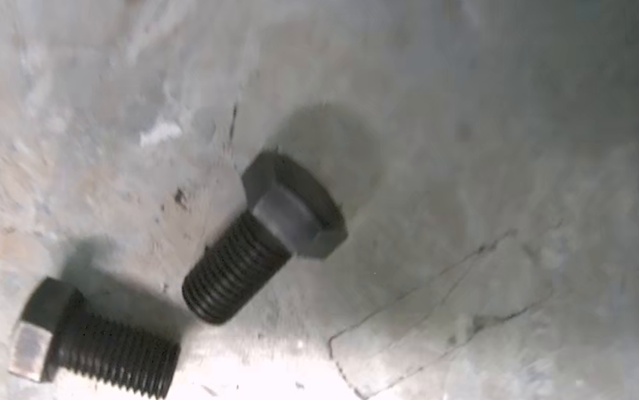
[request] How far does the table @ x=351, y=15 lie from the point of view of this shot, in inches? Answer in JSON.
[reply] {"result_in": 5.1}
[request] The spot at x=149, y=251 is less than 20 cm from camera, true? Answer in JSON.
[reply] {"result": true}
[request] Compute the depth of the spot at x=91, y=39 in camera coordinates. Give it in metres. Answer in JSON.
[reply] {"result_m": 0.126}
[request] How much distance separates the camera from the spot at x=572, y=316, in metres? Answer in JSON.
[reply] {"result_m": 0.140}
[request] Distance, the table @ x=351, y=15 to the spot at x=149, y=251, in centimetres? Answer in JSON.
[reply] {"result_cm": 7.5}
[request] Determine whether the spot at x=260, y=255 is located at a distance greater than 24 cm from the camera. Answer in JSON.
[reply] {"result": false}
